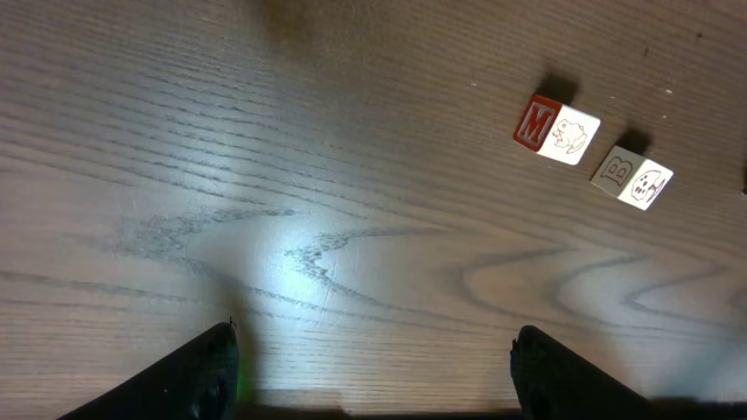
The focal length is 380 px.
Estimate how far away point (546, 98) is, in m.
0.220
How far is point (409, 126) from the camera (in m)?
0.225
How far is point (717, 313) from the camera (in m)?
0.396
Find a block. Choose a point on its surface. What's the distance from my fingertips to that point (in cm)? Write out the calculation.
Where the fingertips would meet: at (372, 344), depth ~ 9.5 cm
Block: at (556, 130), depth ~ 21.3 cm
Ahead = object depth - fingertip depth = 21.3 - 9.5 = 11.8 cm
Right of the fingertips ~ 10.3 cm
Down from the fingertips ~ -7.9 cm
Total distance = sqrt(ahead**2 + right**2 + down**2) = sqrt(11.8**2 + 10.3**2 + (-7.9)**2) = 17.5 cm
